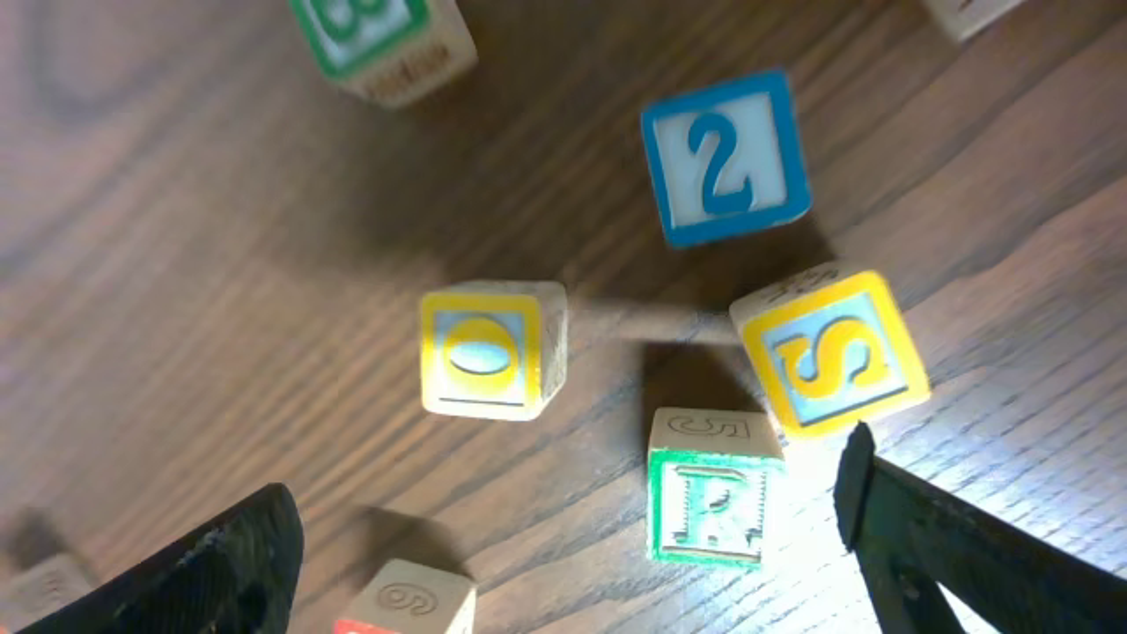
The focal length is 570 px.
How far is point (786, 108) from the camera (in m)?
0.113
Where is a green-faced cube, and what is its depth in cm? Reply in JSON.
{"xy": [717, 467], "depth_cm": 12.6}
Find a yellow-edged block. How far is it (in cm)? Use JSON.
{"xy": [819, 324], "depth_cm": 11.7}
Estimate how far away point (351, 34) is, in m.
0.131
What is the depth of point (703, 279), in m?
0.151
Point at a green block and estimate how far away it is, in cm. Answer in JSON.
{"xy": [354, 29], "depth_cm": 13.0}
